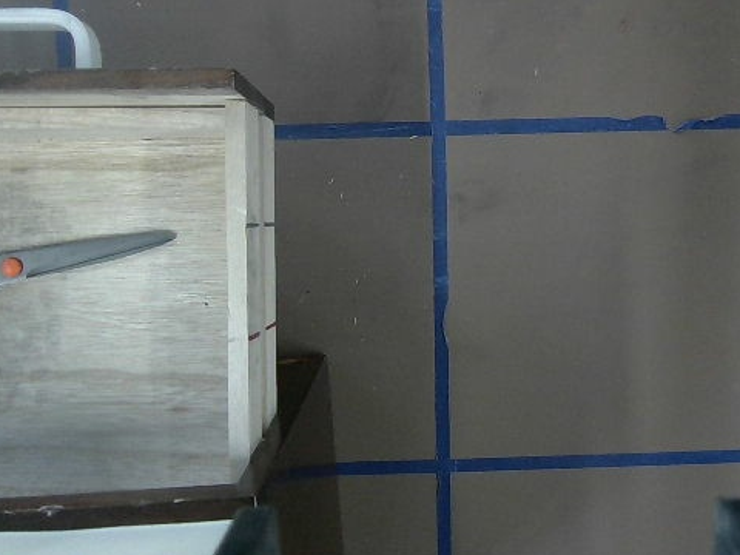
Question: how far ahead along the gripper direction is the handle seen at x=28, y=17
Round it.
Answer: The handle seen at x=28, y=17 is 0.18 m ahead.

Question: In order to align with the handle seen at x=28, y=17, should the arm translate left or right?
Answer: Left, I think.

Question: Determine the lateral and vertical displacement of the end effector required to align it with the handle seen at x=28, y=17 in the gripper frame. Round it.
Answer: It's 0.20 m left and 0.15 m up in the gripper's frame.

